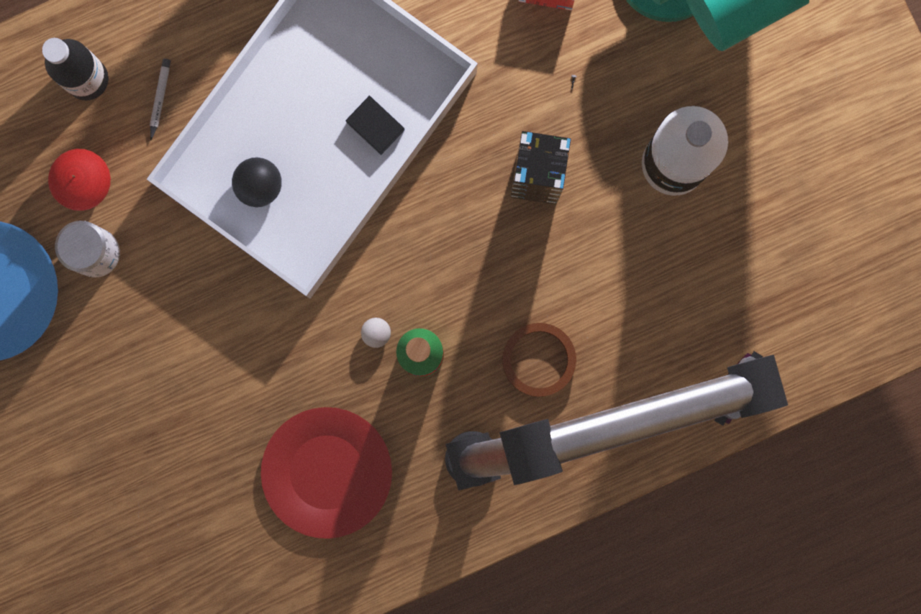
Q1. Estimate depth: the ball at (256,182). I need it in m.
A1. 2.9

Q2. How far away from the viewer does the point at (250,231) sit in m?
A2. 2.9

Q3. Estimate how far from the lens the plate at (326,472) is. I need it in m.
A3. 2.9

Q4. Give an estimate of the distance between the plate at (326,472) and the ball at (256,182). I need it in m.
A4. 0.4

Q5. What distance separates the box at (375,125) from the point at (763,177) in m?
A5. 0.5

